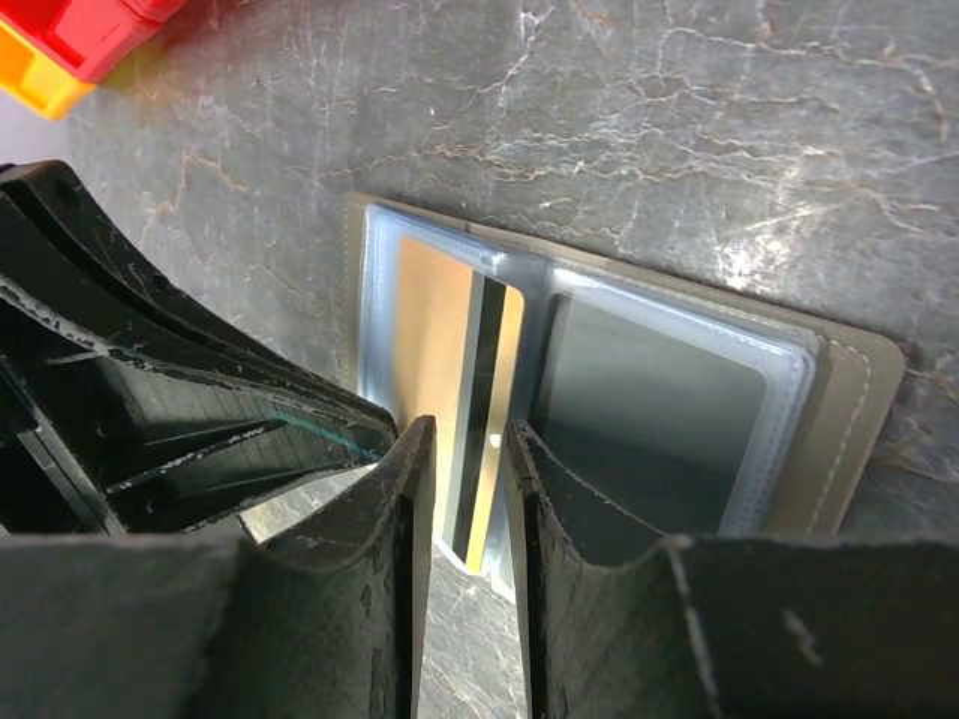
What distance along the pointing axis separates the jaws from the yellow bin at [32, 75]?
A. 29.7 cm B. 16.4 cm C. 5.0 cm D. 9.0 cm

A. 29.7 cm

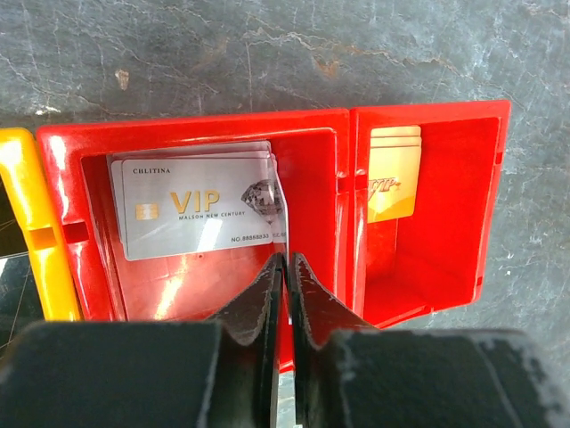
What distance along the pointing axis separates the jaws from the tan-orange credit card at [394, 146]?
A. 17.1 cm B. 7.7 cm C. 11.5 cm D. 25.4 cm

C. 11.5 cm

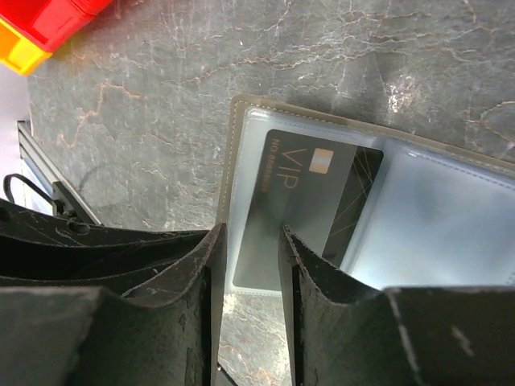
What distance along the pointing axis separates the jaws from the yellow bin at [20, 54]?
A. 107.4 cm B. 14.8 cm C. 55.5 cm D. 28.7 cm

D. 28.7 cm

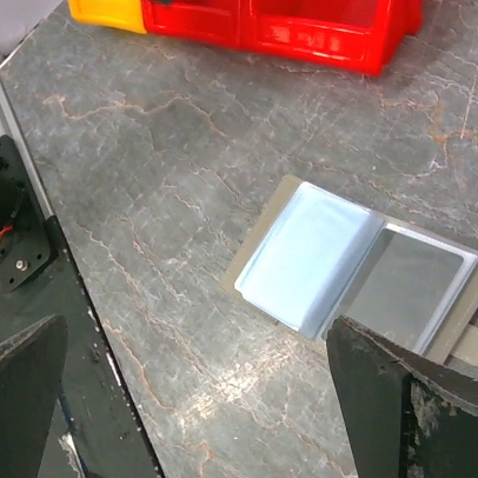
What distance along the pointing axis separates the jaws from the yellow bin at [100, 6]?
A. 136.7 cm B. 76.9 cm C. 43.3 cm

C. 43.3 cm

